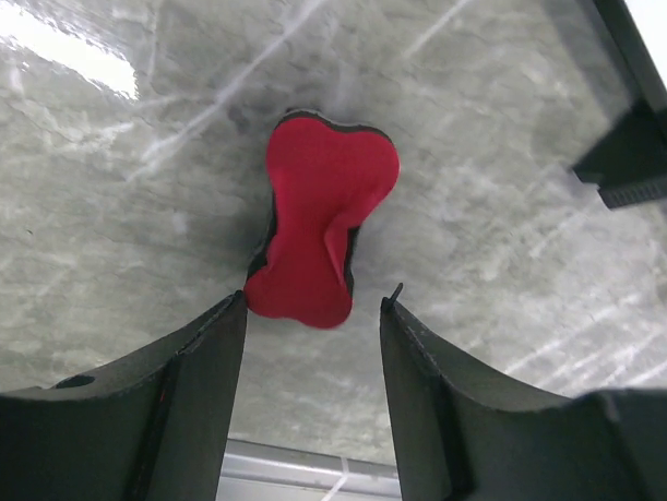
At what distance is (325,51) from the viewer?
0.13 metres

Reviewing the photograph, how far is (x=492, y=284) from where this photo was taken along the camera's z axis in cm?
19.3

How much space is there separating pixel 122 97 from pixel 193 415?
0.09m

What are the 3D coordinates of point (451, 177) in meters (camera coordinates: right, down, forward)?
(0.044, -0.027, 0.159)

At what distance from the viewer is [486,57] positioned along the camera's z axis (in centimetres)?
13.8

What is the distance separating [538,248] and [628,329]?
0.10 meters

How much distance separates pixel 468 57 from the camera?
137mm

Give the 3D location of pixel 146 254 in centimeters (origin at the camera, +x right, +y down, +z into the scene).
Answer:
(-6.6, 0.2, 14.9)

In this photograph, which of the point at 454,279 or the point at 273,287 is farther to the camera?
the point at 454,279

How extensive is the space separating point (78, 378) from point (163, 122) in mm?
80

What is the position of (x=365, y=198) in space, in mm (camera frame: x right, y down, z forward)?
(10, -16, 132)

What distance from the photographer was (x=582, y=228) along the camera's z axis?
18.7cm

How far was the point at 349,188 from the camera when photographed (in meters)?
0.13

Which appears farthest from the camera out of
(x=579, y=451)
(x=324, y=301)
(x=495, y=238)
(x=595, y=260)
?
(x=595, y=260)

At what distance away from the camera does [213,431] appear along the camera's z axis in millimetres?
112

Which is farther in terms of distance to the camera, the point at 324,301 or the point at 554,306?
the point at 554,306

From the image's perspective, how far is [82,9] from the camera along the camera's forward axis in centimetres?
10.9

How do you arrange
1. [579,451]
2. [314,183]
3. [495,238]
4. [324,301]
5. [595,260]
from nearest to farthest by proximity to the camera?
[579,451], [314,183], [324,301], [495,238], [595,260]

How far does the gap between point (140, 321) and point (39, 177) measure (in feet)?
0.20

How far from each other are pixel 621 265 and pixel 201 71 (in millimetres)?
204

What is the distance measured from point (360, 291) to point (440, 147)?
0.215 ft

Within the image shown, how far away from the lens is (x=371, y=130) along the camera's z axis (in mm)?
126

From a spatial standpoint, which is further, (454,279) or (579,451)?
(454,279)
